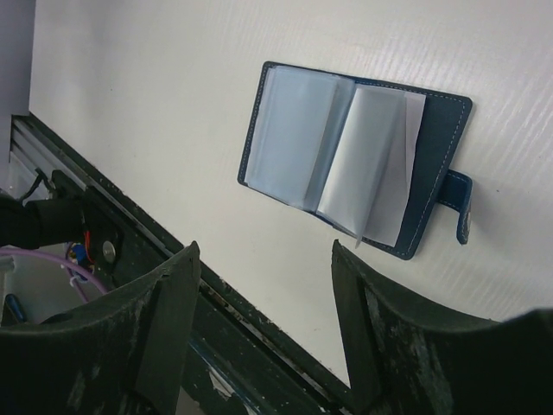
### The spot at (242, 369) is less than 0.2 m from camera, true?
No.

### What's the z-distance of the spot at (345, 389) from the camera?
0.267 m.

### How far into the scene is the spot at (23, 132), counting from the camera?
0.590 m.

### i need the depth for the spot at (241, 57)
0.289 m.

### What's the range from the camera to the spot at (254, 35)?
0.279 m.

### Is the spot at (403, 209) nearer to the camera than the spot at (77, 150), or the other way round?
The spot at (403, 209).

